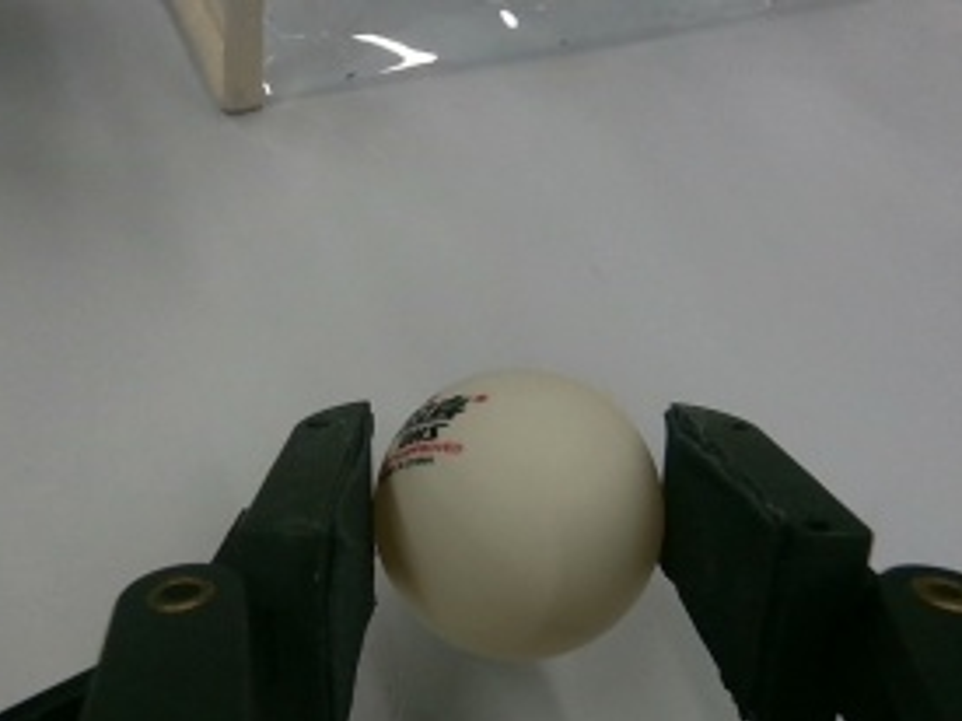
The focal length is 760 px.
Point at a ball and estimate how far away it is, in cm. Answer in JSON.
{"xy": [519, 512], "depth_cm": 7.5}
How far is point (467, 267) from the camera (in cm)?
17.3
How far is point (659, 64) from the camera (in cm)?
21.9
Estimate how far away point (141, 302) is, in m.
0.157
